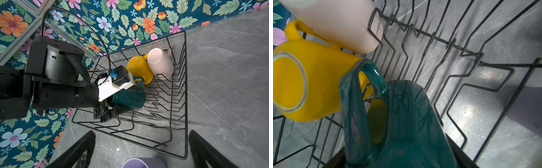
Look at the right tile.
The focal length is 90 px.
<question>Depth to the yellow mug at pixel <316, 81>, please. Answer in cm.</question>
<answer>8.7 centimetres</answer>
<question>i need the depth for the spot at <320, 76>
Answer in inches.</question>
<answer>3.5 inches</answer>
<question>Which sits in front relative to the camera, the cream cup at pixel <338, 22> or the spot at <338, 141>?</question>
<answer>the cream cup at pixel <338, 22></answer>
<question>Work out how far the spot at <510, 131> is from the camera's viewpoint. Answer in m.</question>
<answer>0.169 metres</answer>
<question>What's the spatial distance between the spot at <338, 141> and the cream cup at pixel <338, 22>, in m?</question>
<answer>0.257 metres</answer>
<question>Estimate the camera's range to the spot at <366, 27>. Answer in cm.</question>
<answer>11.6 centimetres</answer>
